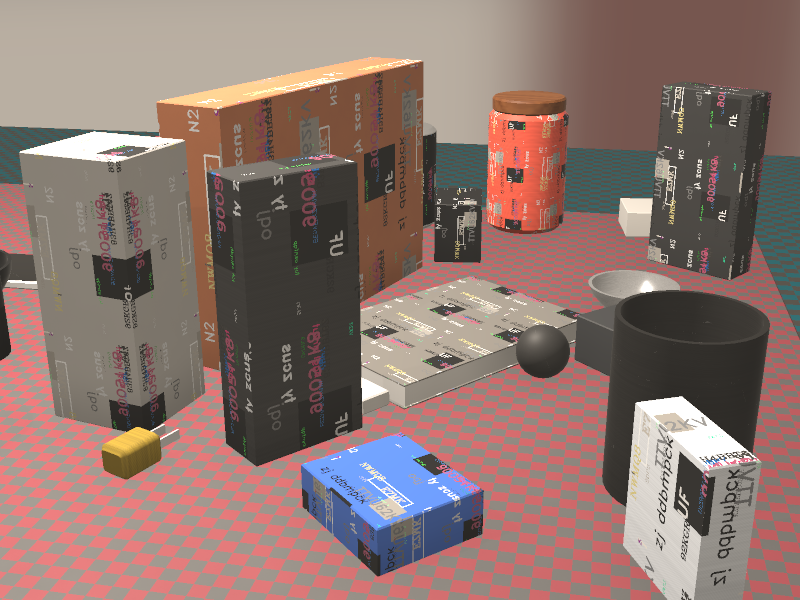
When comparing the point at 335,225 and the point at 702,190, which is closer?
the point at 335,225

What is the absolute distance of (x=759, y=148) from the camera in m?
0.919

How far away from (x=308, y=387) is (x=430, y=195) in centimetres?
50.9

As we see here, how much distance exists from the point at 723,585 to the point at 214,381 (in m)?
0.401

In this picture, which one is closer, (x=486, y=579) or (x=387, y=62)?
(x=486, y=579)

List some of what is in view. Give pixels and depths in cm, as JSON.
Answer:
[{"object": "jar", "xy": [527, 161], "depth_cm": 105.6}]

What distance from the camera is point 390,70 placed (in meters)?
0.867

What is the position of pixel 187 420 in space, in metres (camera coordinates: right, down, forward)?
(-0.145, 0.082, 0.681)

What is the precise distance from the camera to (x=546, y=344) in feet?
2.362

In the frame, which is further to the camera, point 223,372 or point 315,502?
point 223,372

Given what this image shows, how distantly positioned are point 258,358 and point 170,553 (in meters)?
0.125

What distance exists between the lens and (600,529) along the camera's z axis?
556 mm

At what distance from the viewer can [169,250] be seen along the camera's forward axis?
656 millimetres

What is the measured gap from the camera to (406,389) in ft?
2.274

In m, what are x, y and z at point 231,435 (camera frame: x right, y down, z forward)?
(-0.108, 0.087, 0.639)

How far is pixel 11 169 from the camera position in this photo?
474.4 cm

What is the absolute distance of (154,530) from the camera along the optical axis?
0.556 meters

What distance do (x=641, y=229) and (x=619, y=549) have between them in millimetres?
594
